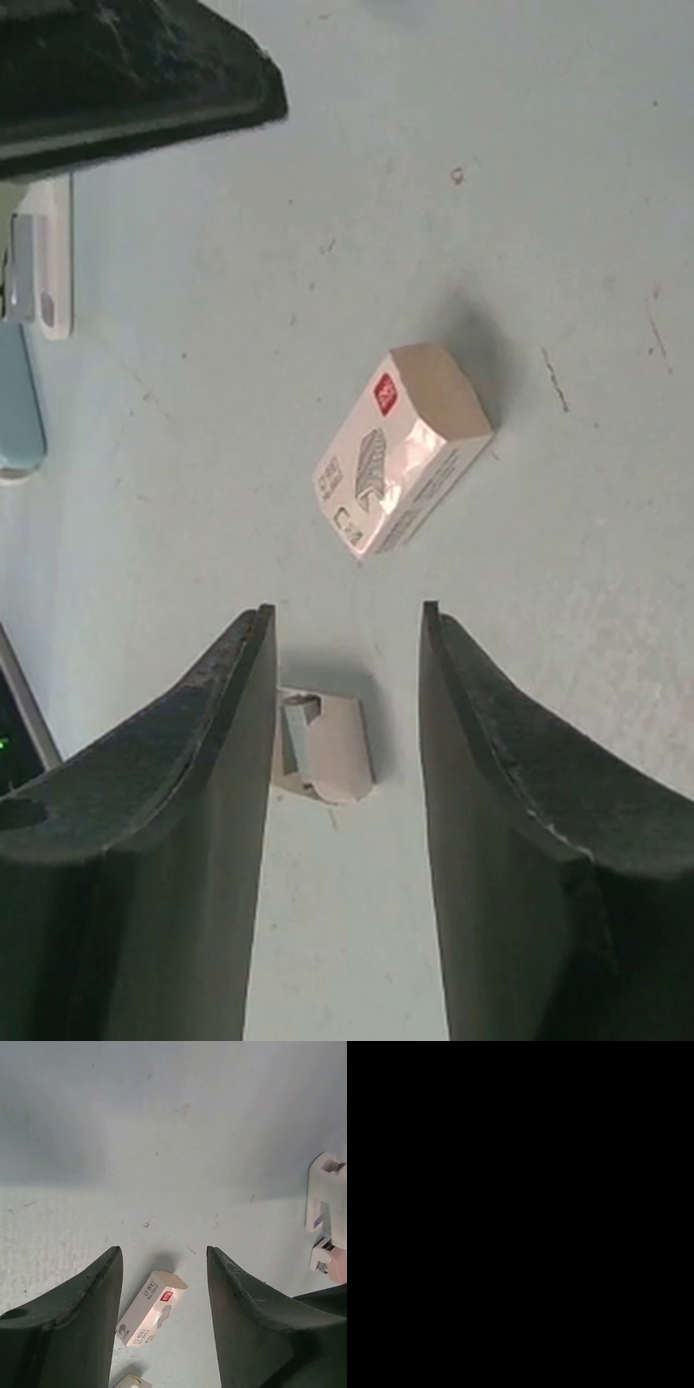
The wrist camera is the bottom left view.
Give the true size of the small box seen at (148, 1309) along its longest axis.
1. 2.4 in
2. 4.8 in
3. 9.4 in
=> 1. 2.4 in
How wide must the gripper open to fit around the small box seen at (148, 1309)?
1. 0.3 in
2. 0.4 in
3. 0.7 in
4. 1.1 in
=> 4. 1.1 in
Depth reading at the small box seen at (148, 1309)?
1. 8.5 in
2. 17.7 in
3. 4.1 in
4. 36.7 in
=> 1. 8.5 in
